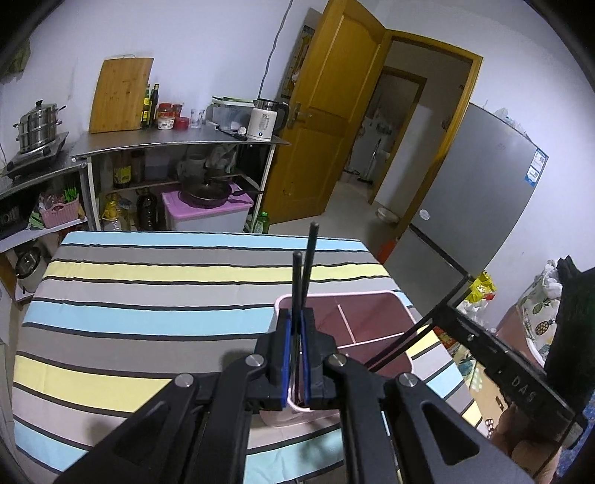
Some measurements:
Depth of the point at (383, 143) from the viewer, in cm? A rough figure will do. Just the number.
353
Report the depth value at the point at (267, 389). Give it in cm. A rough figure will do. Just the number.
7
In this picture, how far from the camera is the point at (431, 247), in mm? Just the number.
1042
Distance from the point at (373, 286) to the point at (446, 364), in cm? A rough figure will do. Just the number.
23
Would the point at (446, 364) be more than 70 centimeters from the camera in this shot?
no
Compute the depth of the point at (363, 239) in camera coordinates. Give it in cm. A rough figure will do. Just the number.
216
